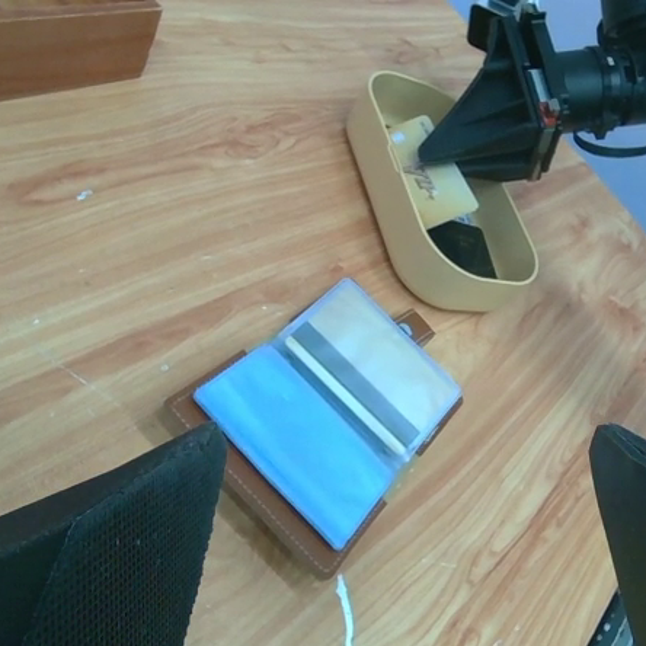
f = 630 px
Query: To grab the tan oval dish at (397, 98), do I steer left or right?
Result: Left.
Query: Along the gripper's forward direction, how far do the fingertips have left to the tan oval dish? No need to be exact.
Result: 382 millimetres.
